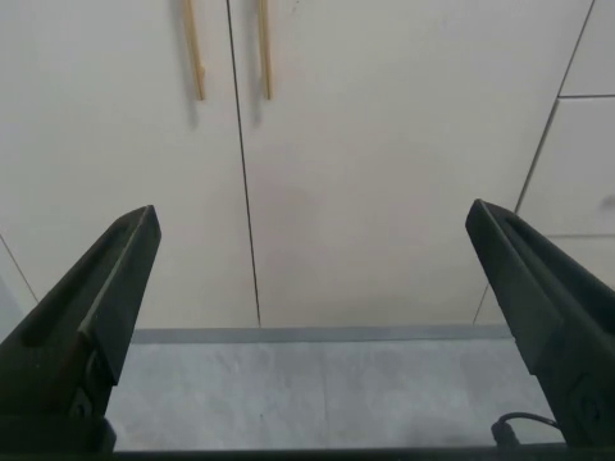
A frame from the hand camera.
- How far is it from the double cabinet doors at (247, 153) over to the spot at (297, 406)? Measure in cm. Leave out the unit.
= 46.9
- Any idea how far the spot at (518, 50) is from the spot at (534, 402)? Measure in cm. Leave out the unit.
= 60.9
- What's the distance from my viewpoint to the spot at (534, 402)? Measure in cm. Leave out the unit.
= 76.4
- depth from camera for the double cabinet doors at (247, 153)
Measure in cm. Leave out the unit.
= 55.5
- Distance of the spot at (297, 406) from camera < 60 cm?
= Nope.
- does the spot at (49, 176) exceed 27 cm in distance from the camera
= Yep.
